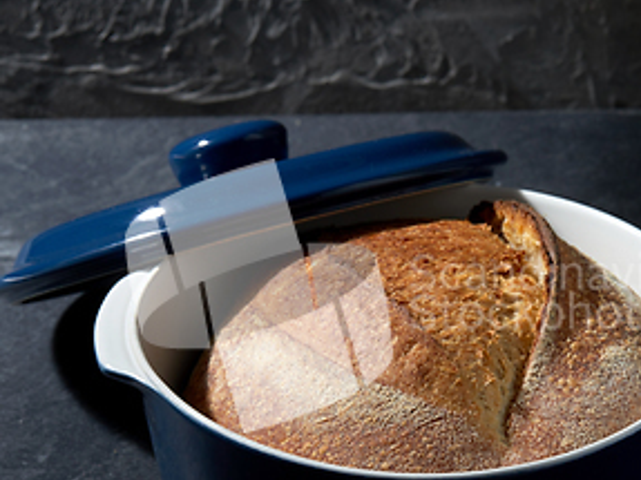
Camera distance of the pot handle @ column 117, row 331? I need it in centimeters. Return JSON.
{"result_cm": 72.5}
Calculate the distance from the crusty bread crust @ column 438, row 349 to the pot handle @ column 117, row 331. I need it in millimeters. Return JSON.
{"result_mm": 146}
